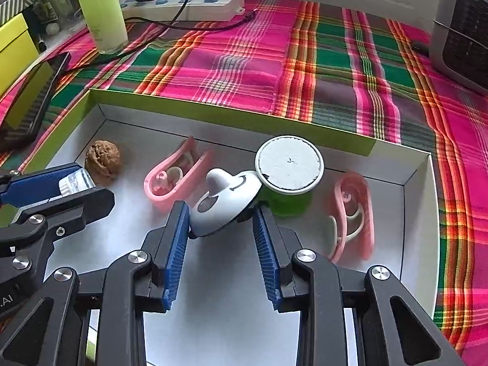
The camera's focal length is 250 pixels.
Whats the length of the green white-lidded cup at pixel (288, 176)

4.3 centimetres.

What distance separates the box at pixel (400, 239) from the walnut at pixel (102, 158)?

18.9 centimetres.

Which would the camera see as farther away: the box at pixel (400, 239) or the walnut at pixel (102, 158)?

The walnut.

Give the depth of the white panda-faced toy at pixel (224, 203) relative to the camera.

10.5 centimetres.

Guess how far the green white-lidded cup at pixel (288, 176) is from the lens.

11.4 centimetres.

